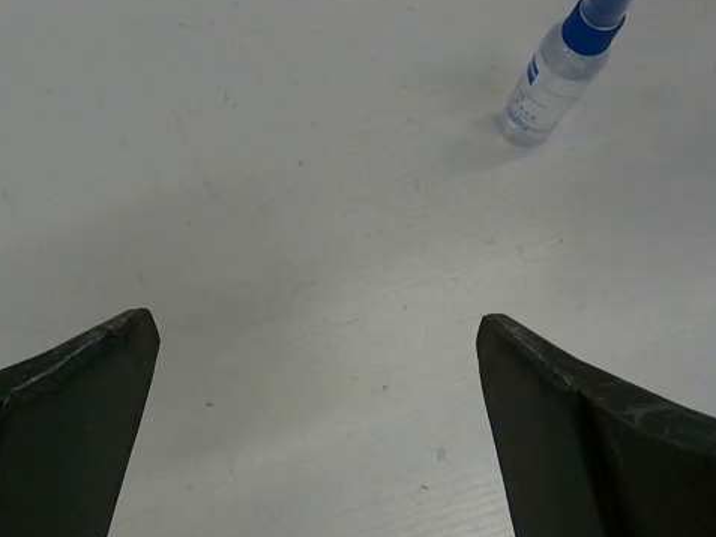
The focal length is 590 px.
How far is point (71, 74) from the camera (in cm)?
36.4
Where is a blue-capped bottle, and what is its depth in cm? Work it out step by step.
Location: (572, 54)
Endpoints: (549, 31), (600, 70)
Span in pixels = √((600 - 549)² + (70 - 31)²) = 64 px
True span ≈ 3.0 cm
Depth = focal length · true span / span in pixels = 590 · 3.0 / 64 = 27.7 cm
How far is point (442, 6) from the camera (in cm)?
37.6
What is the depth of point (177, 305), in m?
0.33
